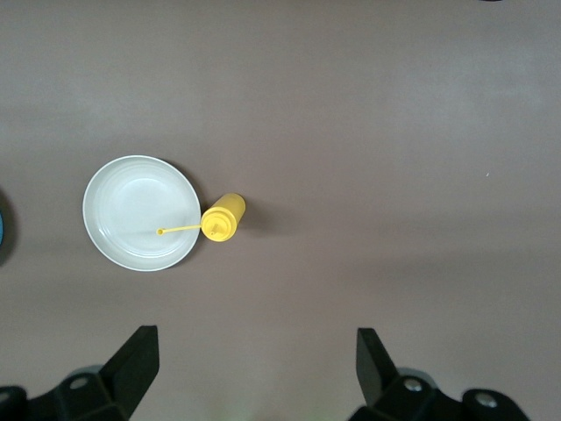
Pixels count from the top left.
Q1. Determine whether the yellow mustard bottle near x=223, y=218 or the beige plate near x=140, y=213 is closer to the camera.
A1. The yellow mustard bottle.

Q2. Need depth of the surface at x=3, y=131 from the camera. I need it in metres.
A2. Around 0.563 metres.

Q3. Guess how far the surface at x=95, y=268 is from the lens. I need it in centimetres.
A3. Around 61.0 centimetres.

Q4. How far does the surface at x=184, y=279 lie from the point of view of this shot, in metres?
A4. Around 0.612 metres.

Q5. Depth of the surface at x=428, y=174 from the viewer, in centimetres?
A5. Around 57.5 centimetres.

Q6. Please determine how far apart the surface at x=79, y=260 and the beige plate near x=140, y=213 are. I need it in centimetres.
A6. Around 14.9 centimetres.

